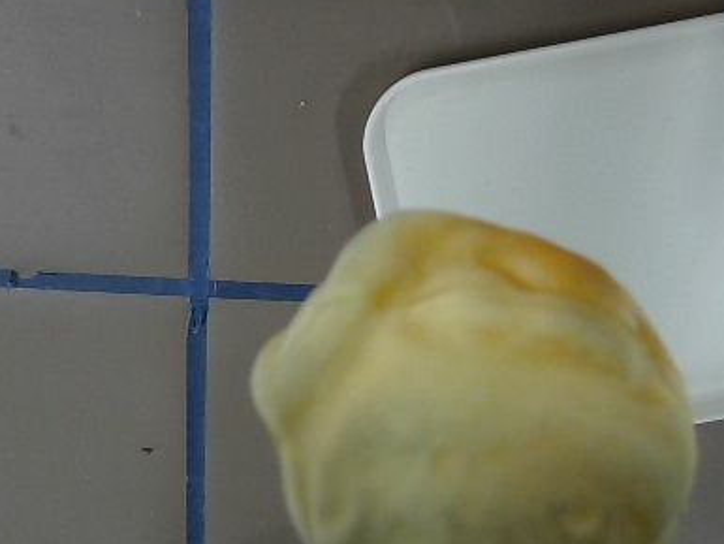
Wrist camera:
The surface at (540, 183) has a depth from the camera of 16.2 in.
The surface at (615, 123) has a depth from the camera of 15.7 in.
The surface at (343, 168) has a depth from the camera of 16.1 in.
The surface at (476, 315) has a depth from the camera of 5.9 in.
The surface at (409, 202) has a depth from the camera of 16.2 in.
